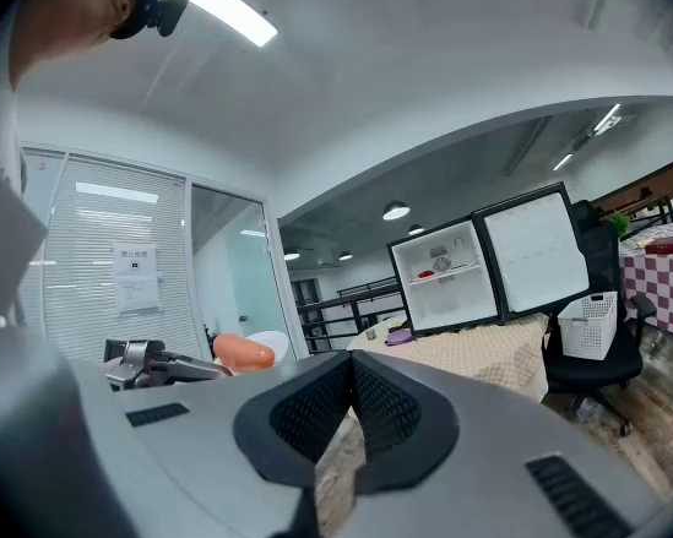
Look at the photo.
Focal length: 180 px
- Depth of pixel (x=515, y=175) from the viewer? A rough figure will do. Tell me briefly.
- The estimated depth of pixel (x=515, y=175) from the camera is 2.7 m.
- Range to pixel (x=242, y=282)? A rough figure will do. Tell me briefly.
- Seen from the camera, pixel (x=242, y=282) lies at a depth of 2.2 m.
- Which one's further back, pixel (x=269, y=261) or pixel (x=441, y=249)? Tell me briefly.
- Of the pair pixel (x=269, y=261) and pixel (x=441, y=249), the one farther out is pixel (x=269, y=261).
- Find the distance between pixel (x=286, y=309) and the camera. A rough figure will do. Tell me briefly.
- In camera coordinates, pixel (x=286, y=309) has a depth of 1.9 m.
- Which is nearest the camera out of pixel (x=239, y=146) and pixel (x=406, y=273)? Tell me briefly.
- Measured from the camera, the closer of pixel (x=239, y=146) and pixel (x=406, y=273) is pixel (x=406, y=273).
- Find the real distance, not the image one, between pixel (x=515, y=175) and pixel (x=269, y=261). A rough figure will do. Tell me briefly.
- The straight-line distance between pixel (x=515, y=175) and pixel (x=269, y=261) is 5.0 m.
